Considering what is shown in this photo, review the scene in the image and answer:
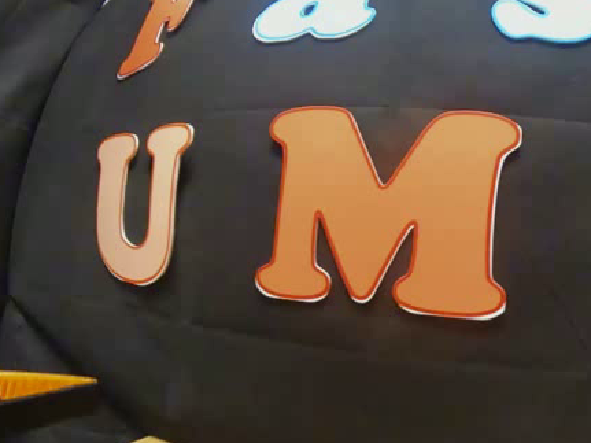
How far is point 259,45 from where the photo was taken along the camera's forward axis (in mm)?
718

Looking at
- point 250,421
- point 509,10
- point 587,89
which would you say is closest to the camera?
point 587,89

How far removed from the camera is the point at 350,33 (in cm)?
64.7

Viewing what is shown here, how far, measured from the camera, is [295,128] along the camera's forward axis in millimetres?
648

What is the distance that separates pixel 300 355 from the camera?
61.3 cm

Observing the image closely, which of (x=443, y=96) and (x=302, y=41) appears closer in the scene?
(x=443, y=96)

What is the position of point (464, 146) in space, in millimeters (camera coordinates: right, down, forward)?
(211, -115, 534)

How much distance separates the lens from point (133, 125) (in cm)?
81.0

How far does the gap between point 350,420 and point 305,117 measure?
19.78 inches

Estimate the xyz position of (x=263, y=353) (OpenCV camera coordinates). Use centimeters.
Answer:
(-5.8, 21.6, 64.2)

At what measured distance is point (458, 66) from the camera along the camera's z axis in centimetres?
56.0

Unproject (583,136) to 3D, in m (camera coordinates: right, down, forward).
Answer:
(0.357, -0.139, 0.472)

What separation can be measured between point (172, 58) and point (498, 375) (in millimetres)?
843

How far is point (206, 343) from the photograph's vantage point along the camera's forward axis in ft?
2.27

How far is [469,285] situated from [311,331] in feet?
0.76

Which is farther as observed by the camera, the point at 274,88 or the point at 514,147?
the point at 274,88

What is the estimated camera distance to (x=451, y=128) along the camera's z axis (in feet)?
1.79

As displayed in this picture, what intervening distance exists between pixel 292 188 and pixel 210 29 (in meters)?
0.43

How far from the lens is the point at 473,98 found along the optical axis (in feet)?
1.78

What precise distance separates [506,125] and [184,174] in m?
0.51

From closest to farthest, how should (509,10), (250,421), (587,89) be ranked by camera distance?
(587,89)
(509,10)
(250,421)

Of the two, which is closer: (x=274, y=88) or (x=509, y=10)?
(x=509, y=10)

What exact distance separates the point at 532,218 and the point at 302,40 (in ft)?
1.60
